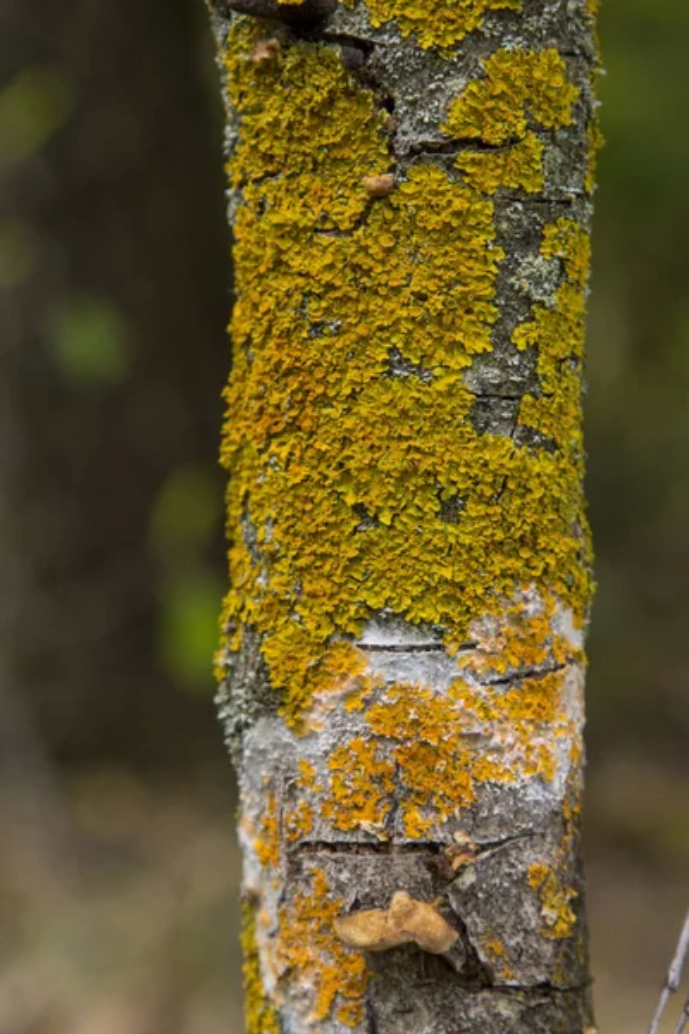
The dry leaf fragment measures 0.014 m across.
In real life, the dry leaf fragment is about 0.030 m long.
